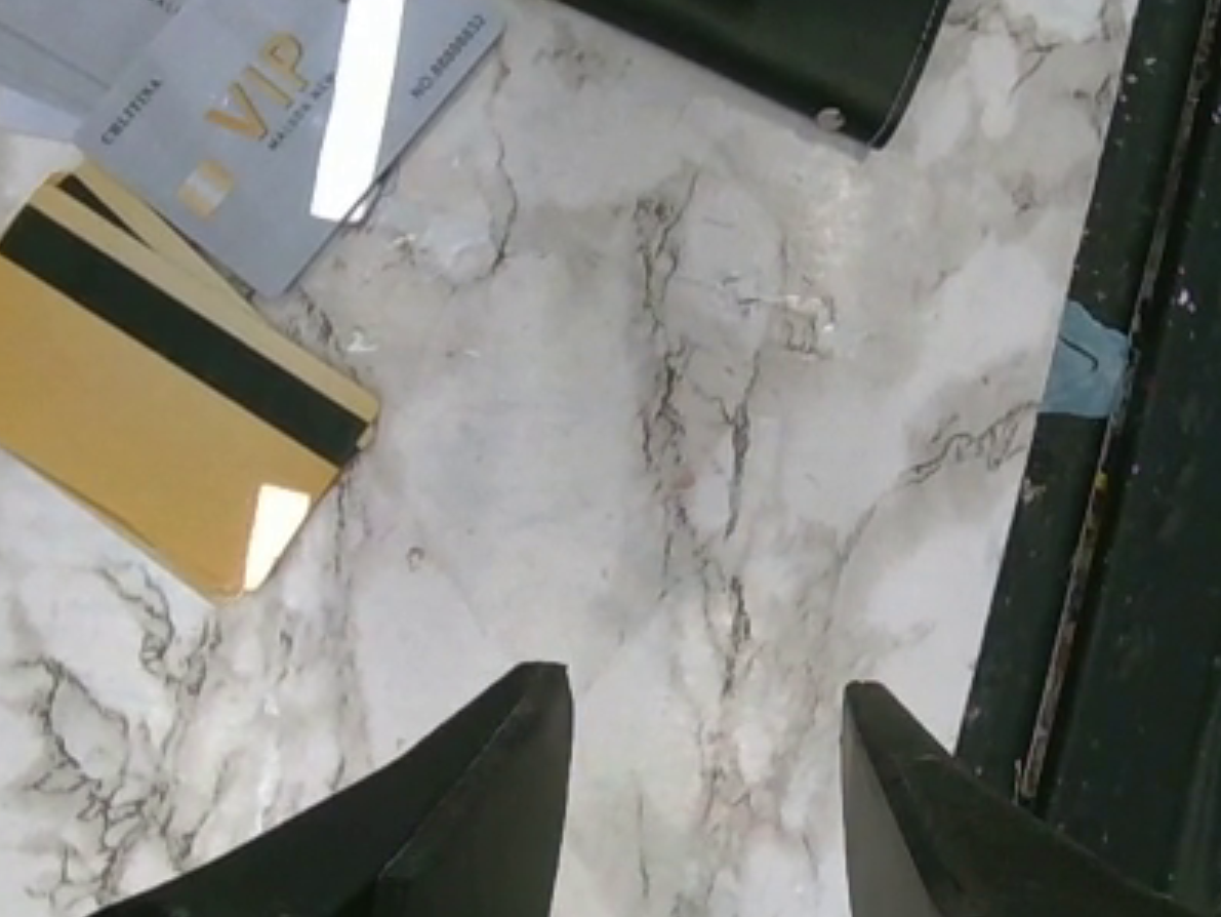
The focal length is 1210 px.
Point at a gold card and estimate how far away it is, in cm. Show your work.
Pixel: (139, 386)
Edge pixels: (65, 485), (205, 286)
Size in the image = sqrt((205 - 65)**2 + (485 - 286)**2) = 243 px
Actual size ~ 5.4 cm
Depth = focal length * actual size / size in the image = 1210 * 5.4 / 243 = 26.9 cm
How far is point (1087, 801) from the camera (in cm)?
34.1
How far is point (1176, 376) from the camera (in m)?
0.338
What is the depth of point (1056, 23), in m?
0.320
